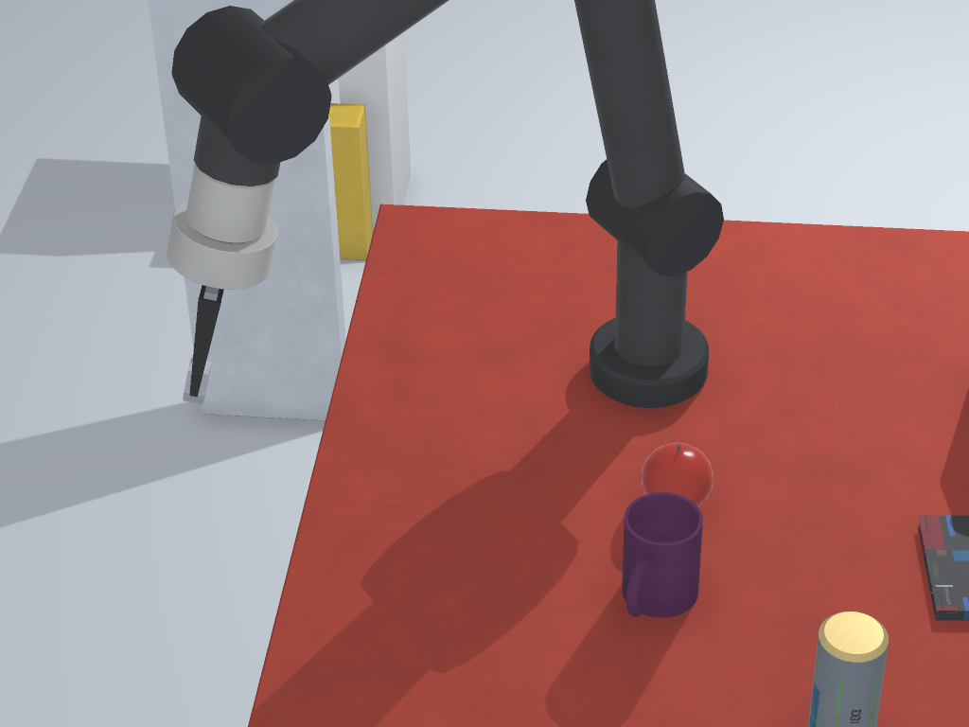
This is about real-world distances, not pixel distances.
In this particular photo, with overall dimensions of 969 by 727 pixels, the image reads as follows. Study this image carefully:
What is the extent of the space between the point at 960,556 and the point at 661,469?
0.271m

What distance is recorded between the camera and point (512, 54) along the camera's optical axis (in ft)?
12.466

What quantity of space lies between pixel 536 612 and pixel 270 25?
561 millimetres

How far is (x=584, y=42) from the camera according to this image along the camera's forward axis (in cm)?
184.9

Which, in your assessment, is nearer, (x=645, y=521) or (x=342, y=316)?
(x=645, y=521)

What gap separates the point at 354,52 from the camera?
165.5cm

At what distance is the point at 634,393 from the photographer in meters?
2.065

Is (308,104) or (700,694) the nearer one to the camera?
(308,104)

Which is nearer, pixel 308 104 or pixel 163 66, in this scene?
pixel 308 104

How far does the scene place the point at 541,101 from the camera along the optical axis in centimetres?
367.7

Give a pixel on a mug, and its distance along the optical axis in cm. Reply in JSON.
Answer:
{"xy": [661, 555], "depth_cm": 181.4}

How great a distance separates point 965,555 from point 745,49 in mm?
2030

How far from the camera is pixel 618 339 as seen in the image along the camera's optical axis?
2079 millimetres

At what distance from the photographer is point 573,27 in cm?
386.7

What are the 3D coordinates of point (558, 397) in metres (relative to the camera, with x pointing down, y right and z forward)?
(0.032, 0.072, 2.094)

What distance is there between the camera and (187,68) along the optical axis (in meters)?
1.645

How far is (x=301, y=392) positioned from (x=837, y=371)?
1.069 metres

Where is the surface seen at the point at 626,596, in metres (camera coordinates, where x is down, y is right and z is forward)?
(0.194, 0.119, 1.808)
